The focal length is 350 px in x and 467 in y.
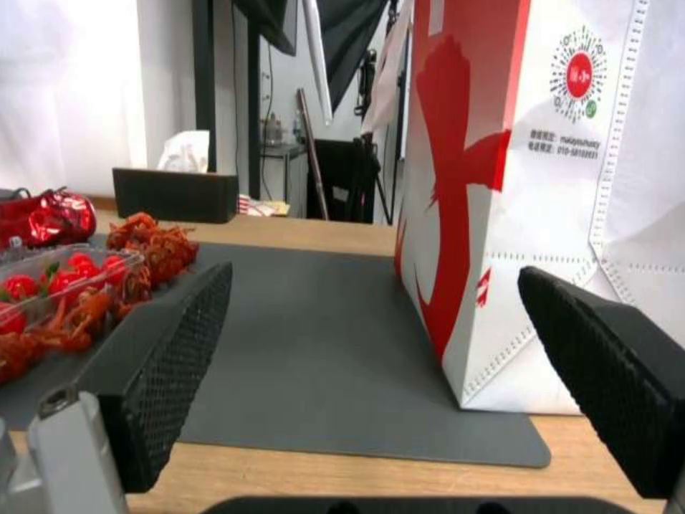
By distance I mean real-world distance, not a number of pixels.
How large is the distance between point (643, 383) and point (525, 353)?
0.680 ft

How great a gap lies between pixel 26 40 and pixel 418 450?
1.028 m

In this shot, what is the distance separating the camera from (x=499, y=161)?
9.29 inches

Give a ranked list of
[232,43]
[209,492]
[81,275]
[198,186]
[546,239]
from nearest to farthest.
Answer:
[209,492]
[546,239]
[81,275]
[198,186]
[232,43]

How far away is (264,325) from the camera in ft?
1.252

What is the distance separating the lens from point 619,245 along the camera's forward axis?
0.825ft

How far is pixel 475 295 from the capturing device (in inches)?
10.12

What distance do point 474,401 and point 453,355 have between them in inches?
1.23

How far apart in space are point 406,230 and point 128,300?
320 mm

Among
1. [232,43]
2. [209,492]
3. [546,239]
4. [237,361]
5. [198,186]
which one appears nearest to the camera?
[209,492]

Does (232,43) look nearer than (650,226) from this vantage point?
No

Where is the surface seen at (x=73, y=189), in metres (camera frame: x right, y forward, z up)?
(-0.617, 0.796, 0.116)

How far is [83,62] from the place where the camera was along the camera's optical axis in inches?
30.45

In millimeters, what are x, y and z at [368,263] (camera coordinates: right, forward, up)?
(44, 583, -9)

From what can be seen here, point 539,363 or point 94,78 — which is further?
point 94,78

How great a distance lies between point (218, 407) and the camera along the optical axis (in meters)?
0.266

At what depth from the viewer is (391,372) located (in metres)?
0.315

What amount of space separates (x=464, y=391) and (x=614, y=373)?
19.8 cm

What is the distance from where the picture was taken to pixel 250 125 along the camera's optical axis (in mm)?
1350

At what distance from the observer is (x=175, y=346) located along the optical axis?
86 mm

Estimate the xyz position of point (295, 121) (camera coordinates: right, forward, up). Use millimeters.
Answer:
(-377, 2809, 815)

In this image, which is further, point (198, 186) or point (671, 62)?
point (198, 186)
